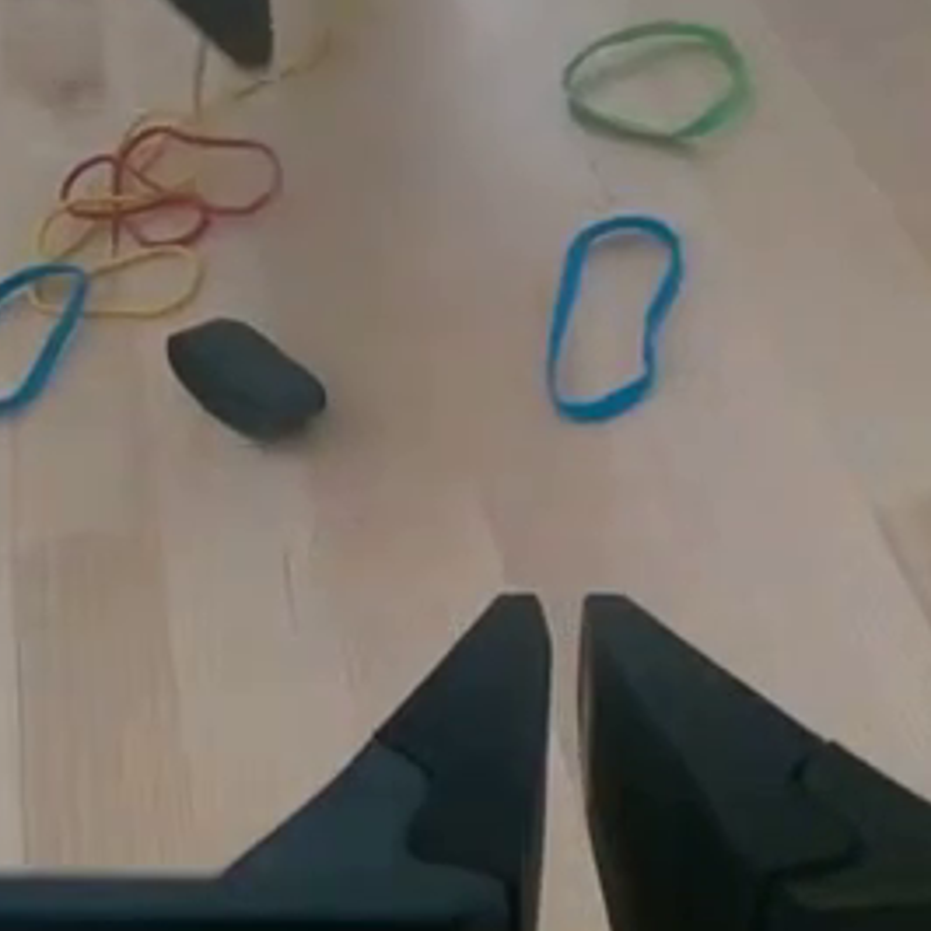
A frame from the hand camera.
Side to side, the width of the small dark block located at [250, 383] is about 3 centimeters.
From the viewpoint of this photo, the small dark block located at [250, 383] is 33 centimeters away.
